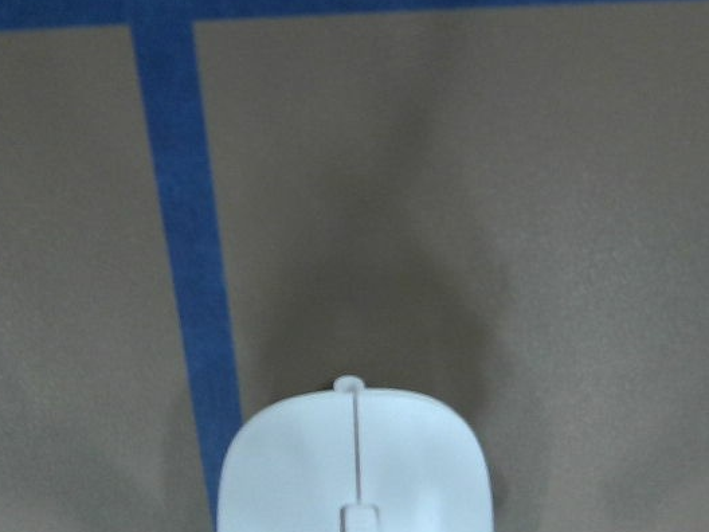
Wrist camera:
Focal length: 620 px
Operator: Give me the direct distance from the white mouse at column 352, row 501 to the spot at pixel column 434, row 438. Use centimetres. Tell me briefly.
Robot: Best guess: 2.1 cm.
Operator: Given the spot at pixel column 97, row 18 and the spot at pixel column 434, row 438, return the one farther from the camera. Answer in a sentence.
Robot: The more distant is the spot at pixel column 434, row 438.
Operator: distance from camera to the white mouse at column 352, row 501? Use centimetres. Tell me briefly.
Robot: 12.4 cm or so.
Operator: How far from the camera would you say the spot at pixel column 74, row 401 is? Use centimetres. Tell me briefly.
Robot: Approximately 12.8 cm.
